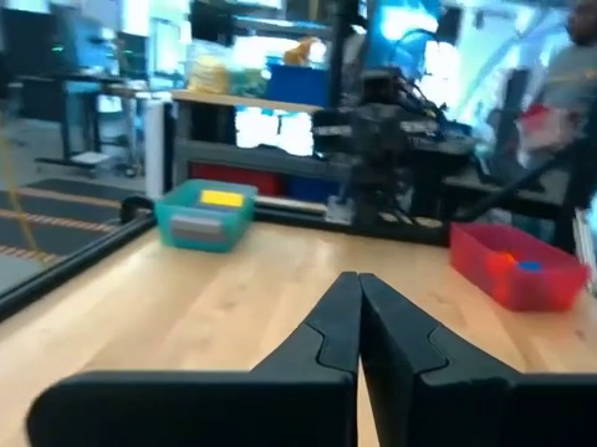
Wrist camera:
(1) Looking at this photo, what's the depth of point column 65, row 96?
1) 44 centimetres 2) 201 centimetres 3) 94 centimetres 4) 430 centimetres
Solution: 4)
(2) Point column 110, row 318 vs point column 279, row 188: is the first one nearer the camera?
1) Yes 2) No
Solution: 1)
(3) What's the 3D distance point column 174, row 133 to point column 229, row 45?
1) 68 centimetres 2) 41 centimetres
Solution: 1)
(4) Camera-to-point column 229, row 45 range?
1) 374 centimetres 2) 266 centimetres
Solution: 2)
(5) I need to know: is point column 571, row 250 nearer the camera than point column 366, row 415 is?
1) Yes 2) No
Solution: 2)
